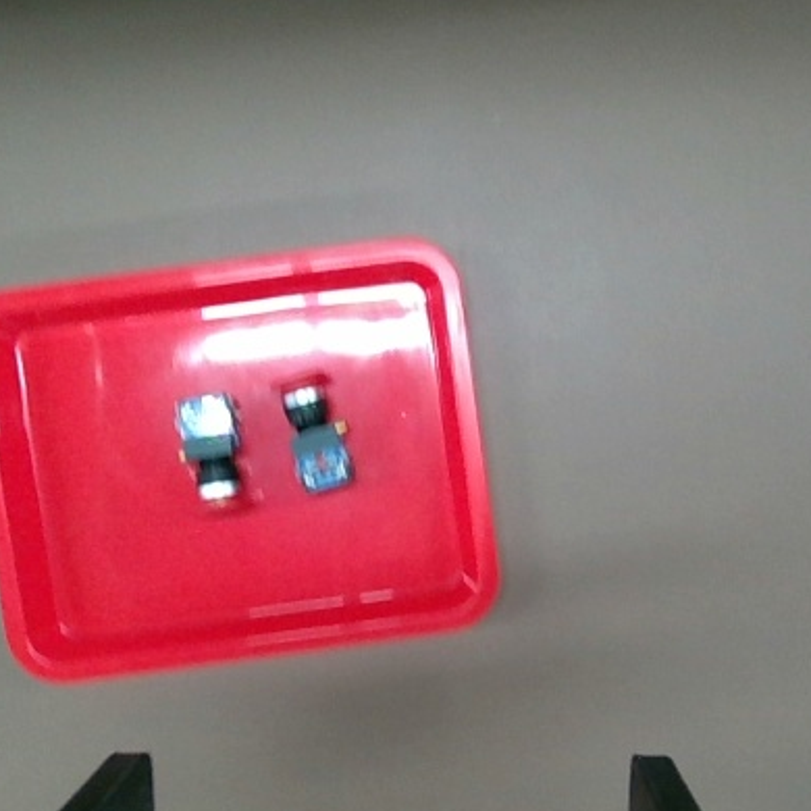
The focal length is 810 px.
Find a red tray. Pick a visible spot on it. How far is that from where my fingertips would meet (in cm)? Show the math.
Where the fingertips would meet: pixel (394, 773), depth ≈ 16.4 cm
Red tray: pixel (460, 439), depth ≈ 53.9 cm
Ahead = object depth - fingertip depth = 53.9 - 16.4 = 37.5 cm
Right of the fingertips ≈ 2.1 cm
Down from the fingertips ≈ -8.2 cm
Total distance = sqrt(ahead^2 + right^2 + down^2) = sqrt(37.5^2 + 2.1^2 + (-8.2)^2) = 38.4 cm
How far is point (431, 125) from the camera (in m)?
0.552
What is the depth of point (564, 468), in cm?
56.9
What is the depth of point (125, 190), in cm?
54.7
